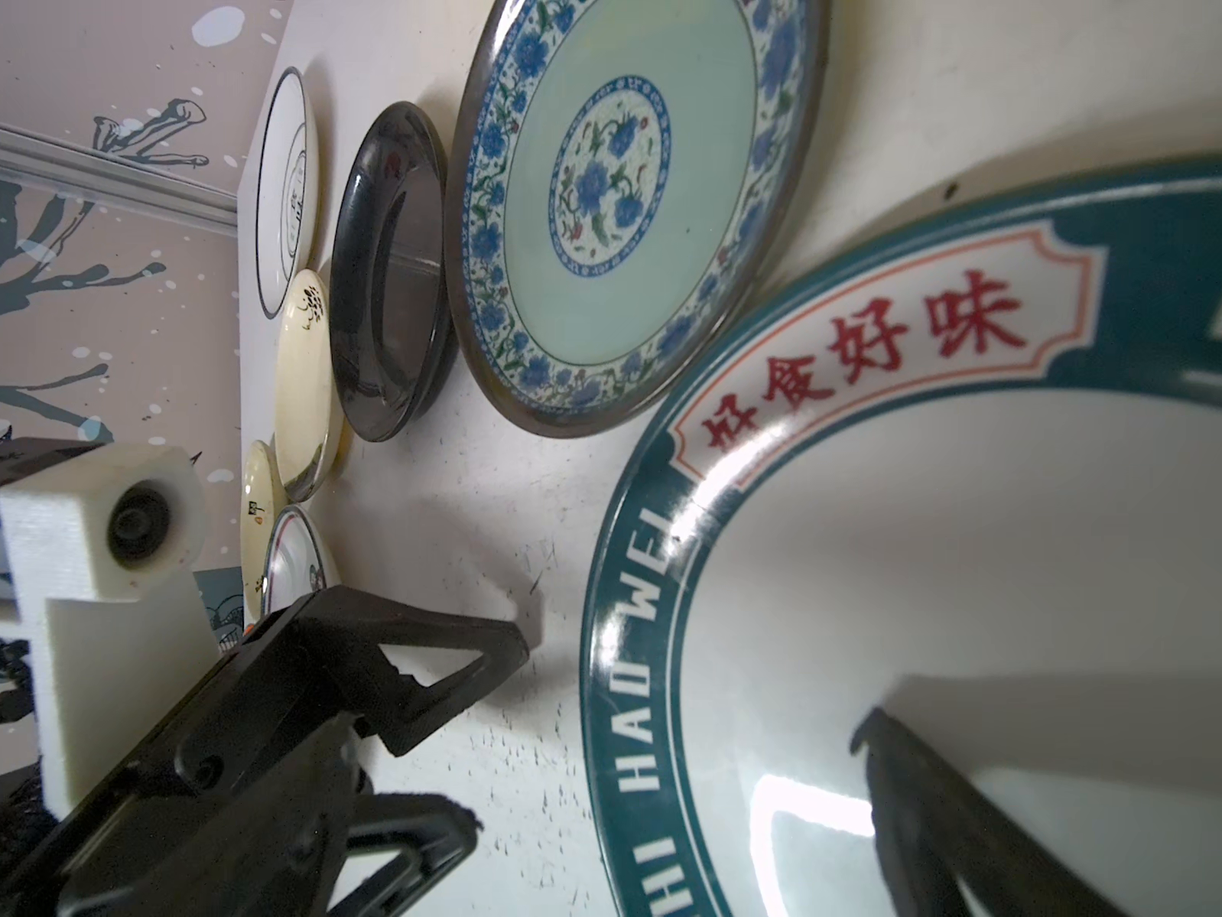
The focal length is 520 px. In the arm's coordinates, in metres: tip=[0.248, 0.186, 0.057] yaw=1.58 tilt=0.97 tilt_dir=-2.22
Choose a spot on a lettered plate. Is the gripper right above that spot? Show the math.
Lettered plate: at (979, 504)
Spot straight below the gripper: (735, 688)
Error right in the picture ~ 0.049 m
Error up in the picture ~ 0.041 m
Picture right, in the arm's axes = (cos(yaw), sin(yaw)) = (cos(1.58), sin(1.58)) = (-0.009, 1.000)
Picture up, in the arm's axes = (-sin(yaw), cos(yaw)) = (-1.000, -0.009)
Move = error right * picture right + error up * picture up = 0.049 * (-0.009, 1.000) + 0.041 * (-1.000, -0.009) = (-0.041, 0.049) m
Target = tip + move = (0.248, 0.186) + (-0.041, 0.049) = (0.207, 0.235) m
Distance to move = sqrt((-0.041)**2 + 0.049**2) = 0.064 m
Lined up (within 0.02 m)? 0.064 >= 0.02, so no
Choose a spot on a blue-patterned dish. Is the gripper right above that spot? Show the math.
Blue-patterned dish: at (638, 115)
Spot straight below the gripper: (735, 688)
Error right in the picture ~ -0.028 m
Error up in the picture ~ 0.143 m
Picture right, in the arm's axes = (cos(yaw), sin(yaw)) = (cos(1.58), sin(1.58)) = (-0.009, 1.000)
Picture up, in the arm's axes = (-sin(yaw), cos(yaw)) = (-1.000, -0.009)
Move = error right * picture right + error up * picture up = -0.028 * (-0.009, 1.000) + 0.143 * (-1.000, -0.009) = (-0.143, -0.029) m
Target = tip + move = (0.248, 0.186) + (-0.143, -0.029) = (0.105, 0.157) m
Distance to move = sqrt((-0.143)**2 + (-0.029)**2) = 0.146 m
Lined up (within 0.02 m)? 0.146 >= 0.02, so no
